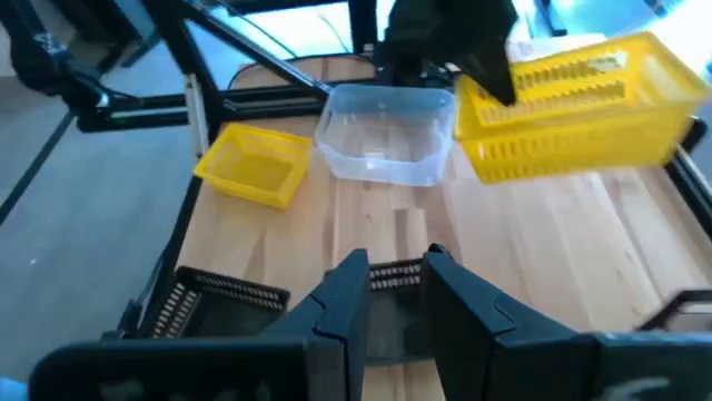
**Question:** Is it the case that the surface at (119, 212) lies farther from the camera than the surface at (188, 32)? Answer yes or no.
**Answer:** Yes.

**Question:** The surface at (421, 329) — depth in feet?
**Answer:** Roughly 1.4 feet.

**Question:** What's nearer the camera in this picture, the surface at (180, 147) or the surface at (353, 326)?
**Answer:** The surface at (353, 326).

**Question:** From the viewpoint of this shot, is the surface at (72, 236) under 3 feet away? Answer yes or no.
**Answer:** No.

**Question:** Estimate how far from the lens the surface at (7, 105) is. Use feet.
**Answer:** Roughly 7.8 feet.

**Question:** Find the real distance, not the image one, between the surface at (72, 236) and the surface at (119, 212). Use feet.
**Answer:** Roughly 0.7 feet.

